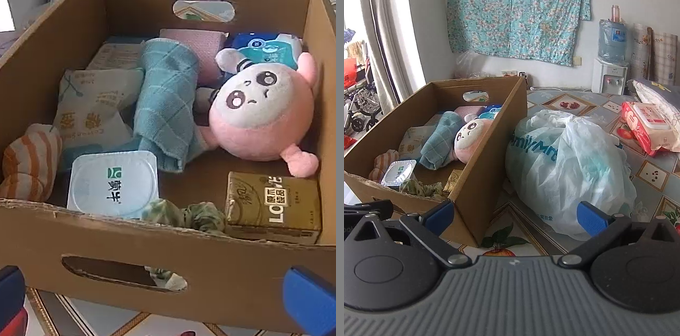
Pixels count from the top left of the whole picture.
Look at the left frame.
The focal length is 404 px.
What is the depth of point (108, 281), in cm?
26.7
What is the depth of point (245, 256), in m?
0.21
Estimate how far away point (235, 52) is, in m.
0.38
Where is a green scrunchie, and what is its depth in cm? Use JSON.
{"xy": [186, 214], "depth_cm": 29.1}
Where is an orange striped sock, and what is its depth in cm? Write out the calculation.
Pixel: (29, 158)
Edge pixels: (2, 155), (57, 169)
Size in the image = sqrt((57 - 2)**2 + (169 - 155)**2) = 57 px
Real size ~ 4.7 cm
Distance = focal length * real size / size in the image = 404 * 4.7 / 57 = 33.3 cm
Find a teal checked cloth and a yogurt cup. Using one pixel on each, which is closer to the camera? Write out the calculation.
Teal checked cloth: at (166, 99), depth ~ 35.6 cm
Yogurt cup: at (112, 182), depth ~ 28.1 cm
Depths: 28.1 < 35.6
Closer to the camera: yogurt cup
